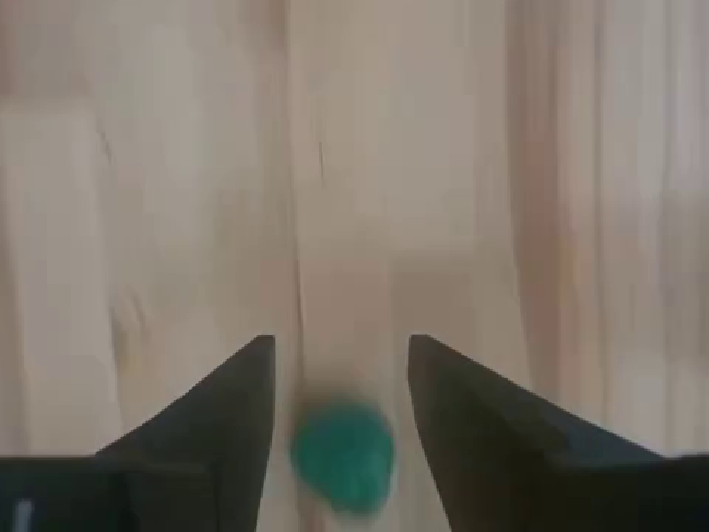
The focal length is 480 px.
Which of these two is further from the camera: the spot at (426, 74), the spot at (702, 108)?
spot at (702, 108)
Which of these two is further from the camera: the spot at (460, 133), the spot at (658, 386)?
spot at (658, 386)
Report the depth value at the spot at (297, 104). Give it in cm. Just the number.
22.9
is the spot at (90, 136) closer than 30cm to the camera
yep
